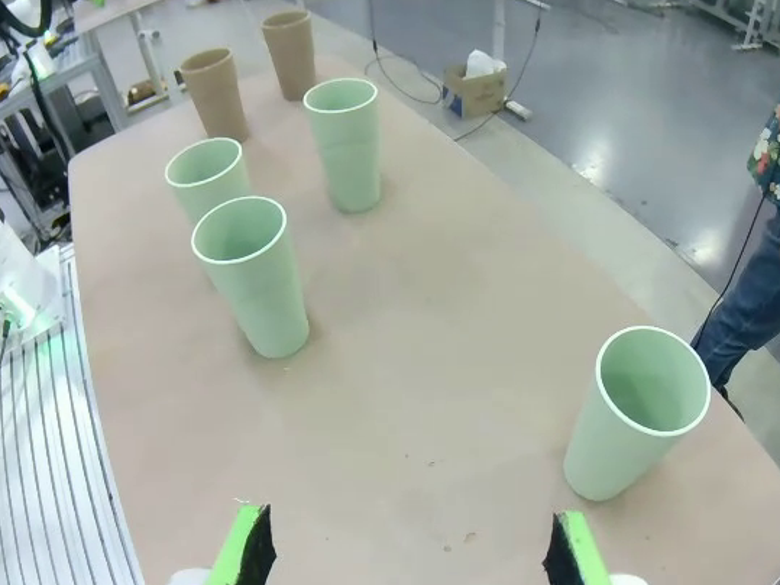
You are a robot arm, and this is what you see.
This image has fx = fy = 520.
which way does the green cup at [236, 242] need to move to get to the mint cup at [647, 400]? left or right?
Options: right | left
right
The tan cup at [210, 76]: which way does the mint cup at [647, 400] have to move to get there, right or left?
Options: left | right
left
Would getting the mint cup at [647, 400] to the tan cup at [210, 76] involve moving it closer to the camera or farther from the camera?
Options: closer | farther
farther
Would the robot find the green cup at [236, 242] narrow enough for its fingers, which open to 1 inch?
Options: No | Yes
No
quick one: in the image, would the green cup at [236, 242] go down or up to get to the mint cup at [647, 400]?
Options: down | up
down
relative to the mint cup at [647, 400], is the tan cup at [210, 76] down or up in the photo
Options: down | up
up
